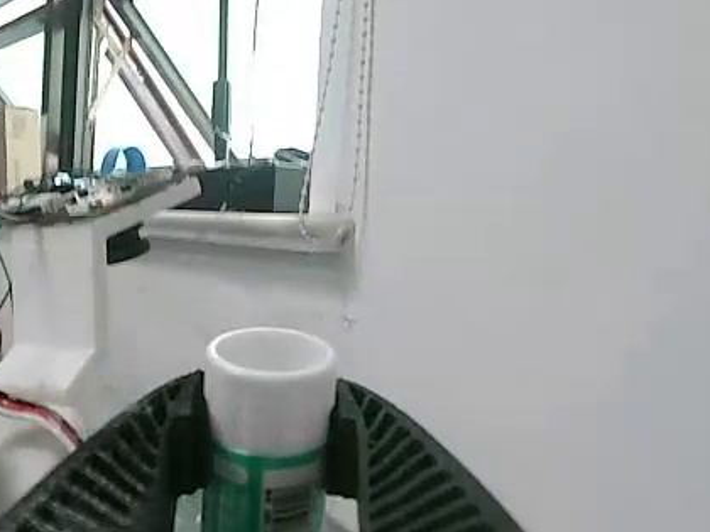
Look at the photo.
<question>How far off is the glue stick seen at (264, 502) from whoever took this picture?
A. 8.2 in
B. 4.7 in
C. 2.7 in
D. 14.2 in</question>
<answer>B</answer>
<question>The glue stick seen at (264, 502) from the spot at pixel (440, 367), distance?
A. 10.9 in
B. 21.2 in</question>
<answer>B</answer>
<question>Camera-to-spot at pixel (425, 71) range?
A. 9.4 in
B. 15.4 in
C. 25.2 in
D. 41.3 in</question>
<answer>C</answer>
<question>How far is the spot at pixel (109, 58) located from the spot at pixel (146, 340)?
A. 26.1 in
B. 15.2 in</question>
<answer>A</answer>
<question>Estimate depth: the spot at pixel (440, 367).
A. 25.5 in
B. 195.9 in
C. 99.3 in
D. 50.3 in</question>
<answer>A</answer>
<question>How far is the spot at pixel (580, 59) from where the picture was taken?
A. 13.6 in
B. 8.6 in
C. 21.4 in
D. 33.8 in</question>
<answer>C</answer>
<question>What distance is there between the spot at pixel (545, 406) and the spot at pixel (217, 323)?
A. 23.3 in
B. 16.6 in</question>
<answer>B</answer>
